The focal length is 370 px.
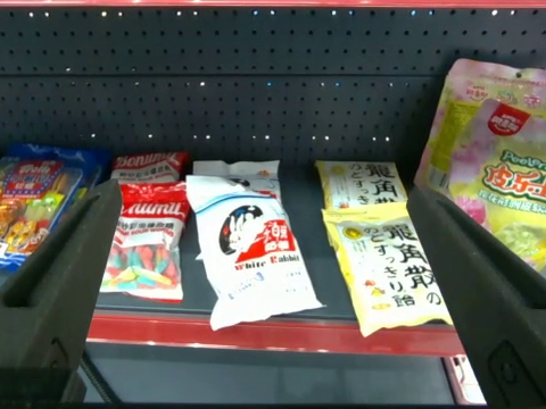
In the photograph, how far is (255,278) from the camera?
447 mm

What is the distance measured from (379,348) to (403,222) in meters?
0.182

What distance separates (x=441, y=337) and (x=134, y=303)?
37.6cm

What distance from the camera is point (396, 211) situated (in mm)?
569

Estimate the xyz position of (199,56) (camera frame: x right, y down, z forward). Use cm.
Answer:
(-10.2, -20.5, 51.4)

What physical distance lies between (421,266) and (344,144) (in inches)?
9.11

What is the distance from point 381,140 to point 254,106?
0.705ft

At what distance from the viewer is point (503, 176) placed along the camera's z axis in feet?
1.525

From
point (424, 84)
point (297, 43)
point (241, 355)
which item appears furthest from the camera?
point (241, 355)

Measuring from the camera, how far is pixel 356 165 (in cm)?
63.7

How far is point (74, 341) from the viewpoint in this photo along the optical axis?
0.086m

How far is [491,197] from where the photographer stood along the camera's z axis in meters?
0.479

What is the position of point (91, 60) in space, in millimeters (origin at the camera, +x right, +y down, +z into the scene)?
(-257, -204, 512)

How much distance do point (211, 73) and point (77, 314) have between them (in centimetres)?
49.4

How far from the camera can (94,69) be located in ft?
1.711

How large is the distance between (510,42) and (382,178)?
23.7cm

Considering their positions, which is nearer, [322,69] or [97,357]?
[322,69]

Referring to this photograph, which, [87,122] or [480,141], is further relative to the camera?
[87,122]

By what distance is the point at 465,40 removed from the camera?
20.14 inches

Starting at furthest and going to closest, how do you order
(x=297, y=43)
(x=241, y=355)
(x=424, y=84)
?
(x=241, y=355), (x=424, y=84), (x=297, y=43)

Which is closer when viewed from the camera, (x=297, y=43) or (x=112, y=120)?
(x=297, y=43)

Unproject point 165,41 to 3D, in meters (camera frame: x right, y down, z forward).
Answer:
(-0.145, -0.221, 0.498)

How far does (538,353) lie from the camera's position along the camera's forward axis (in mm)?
76
